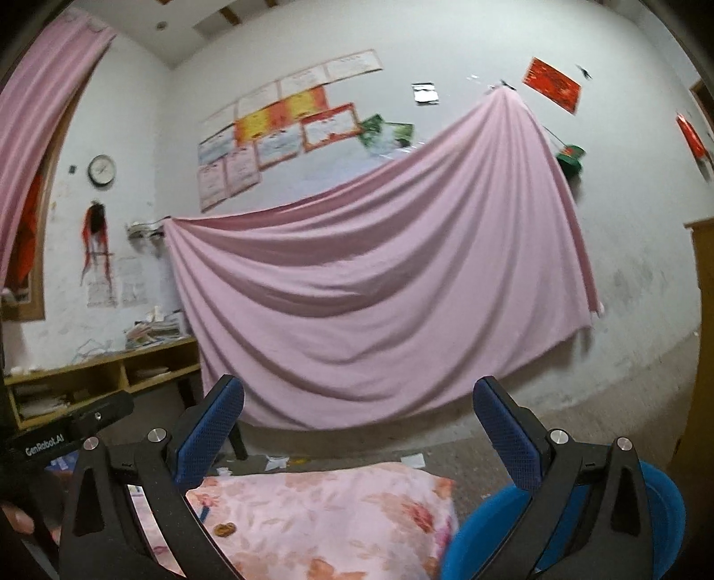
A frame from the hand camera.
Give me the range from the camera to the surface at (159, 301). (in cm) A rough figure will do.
130 cm.
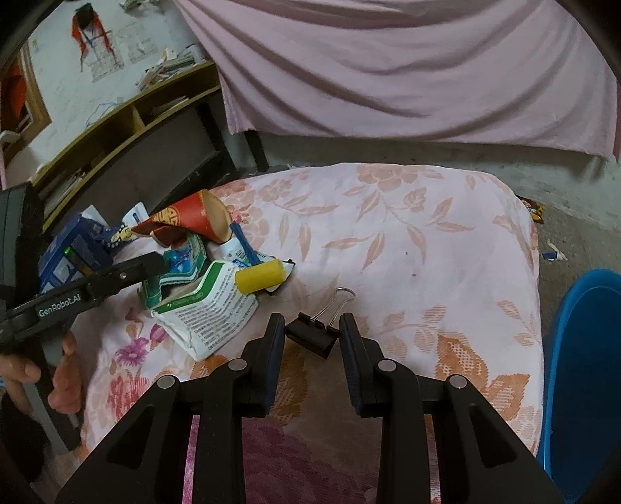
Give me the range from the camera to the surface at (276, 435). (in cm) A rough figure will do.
9 cm.
